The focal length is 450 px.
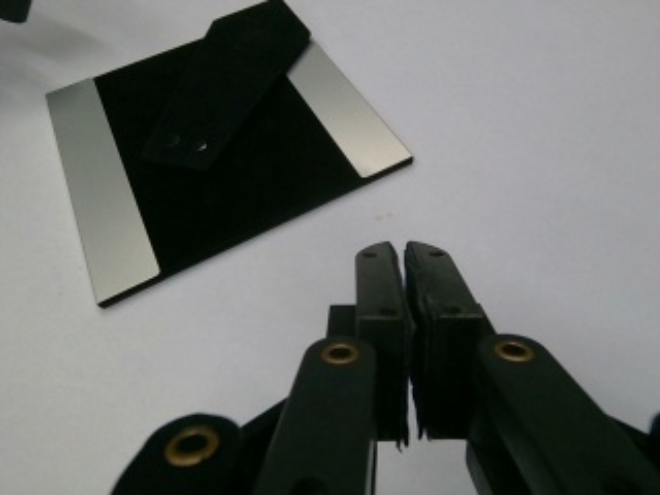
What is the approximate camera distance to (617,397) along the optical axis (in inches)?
6.20

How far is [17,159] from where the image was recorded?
256 millimetres

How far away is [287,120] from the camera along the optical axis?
0.245 m

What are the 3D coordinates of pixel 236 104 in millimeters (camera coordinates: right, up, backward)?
(-52, 80, -254)

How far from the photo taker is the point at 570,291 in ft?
0.592

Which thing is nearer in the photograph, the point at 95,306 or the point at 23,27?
the point at 95,306

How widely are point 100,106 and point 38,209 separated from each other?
0.074m

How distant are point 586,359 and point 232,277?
5.87 inches

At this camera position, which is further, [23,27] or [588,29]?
[23,27]

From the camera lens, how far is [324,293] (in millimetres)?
192

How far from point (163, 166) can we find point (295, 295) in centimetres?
10.4

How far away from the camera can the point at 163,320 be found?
0.194 meters

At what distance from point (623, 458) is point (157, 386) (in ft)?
0.553

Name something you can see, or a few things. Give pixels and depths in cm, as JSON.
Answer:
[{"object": "flat black bar", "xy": [223, 83], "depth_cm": 26.4}]

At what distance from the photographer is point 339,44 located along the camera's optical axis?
11.04 inches

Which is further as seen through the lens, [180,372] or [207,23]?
[207,23]

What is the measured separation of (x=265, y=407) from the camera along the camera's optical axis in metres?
0.170

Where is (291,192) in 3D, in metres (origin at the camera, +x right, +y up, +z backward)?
(-0.018, 0.026, -0.218)
